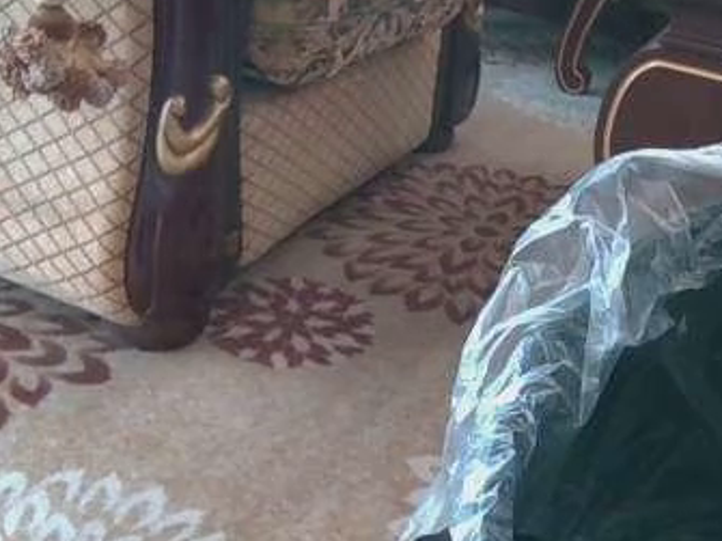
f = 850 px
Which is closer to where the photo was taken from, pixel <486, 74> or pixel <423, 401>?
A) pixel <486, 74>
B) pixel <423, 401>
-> B
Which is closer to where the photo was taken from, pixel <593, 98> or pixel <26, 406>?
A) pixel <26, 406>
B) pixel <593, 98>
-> A
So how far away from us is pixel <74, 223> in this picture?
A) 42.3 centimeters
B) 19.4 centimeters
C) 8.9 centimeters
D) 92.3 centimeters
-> D
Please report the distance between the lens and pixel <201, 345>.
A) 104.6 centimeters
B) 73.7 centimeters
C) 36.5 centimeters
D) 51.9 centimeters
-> A
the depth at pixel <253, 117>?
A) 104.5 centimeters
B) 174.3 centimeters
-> A
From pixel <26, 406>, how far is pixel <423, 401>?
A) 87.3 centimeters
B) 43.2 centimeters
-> B
